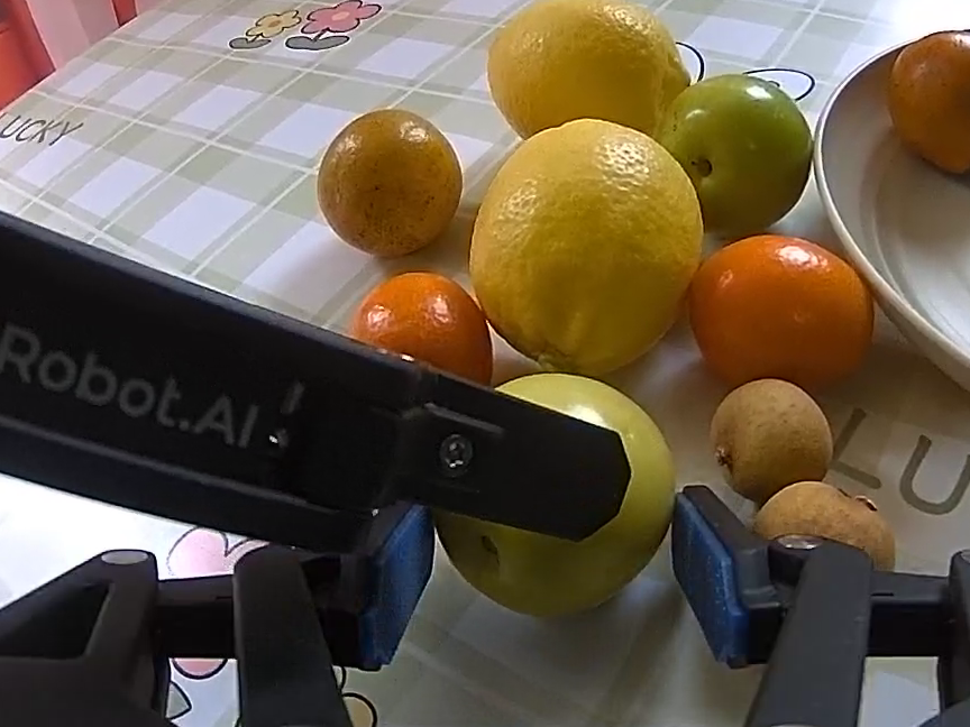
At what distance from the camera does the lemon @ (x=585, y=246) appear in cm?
17.7 centimetres

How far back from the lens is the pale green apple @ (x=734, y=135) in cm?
21.3 centimetres

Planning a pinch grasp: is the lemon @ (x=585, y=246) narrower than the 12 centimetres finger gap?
Yes

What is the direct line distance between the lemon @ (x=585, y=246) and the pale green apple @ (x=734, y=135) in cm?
6.3 centimetres

